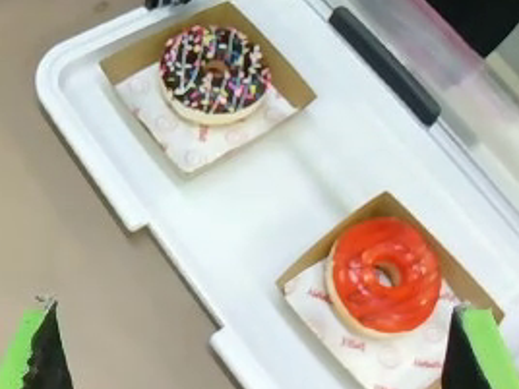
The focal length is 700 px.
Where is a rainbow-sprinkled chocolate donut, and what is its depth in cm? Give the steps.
Position in the image: (215, 76)
Edge pixels: (159, 75), (270, 75)
Size in pixels = 270 − 159 = 111 px
Actual size ≈ 9.4 cm
Distance from the camera = focal length × actual size / size in pixels = 700 × 9.4 / 111 = 59.3 cm
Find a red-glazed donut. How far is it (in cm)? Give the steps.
Position in the image: (384, 279)
Edge pixels: (369, 221), (397, 334)
Size in pixels = √((397 − 369)² + (334 − 221)²) = 116 px
Actual size ≈ 9.0 cm
Distance from the camera = focal length × actual size / size in pixels = 700 × 9.0 / 116 = 54.3 cm
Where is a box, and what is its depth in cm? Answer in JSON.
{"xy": [384, 204], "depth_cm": 55.6}
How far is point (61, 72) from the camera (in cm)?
57.9
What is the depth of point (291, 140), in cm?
60.4
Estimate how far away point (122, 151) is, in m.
0.563
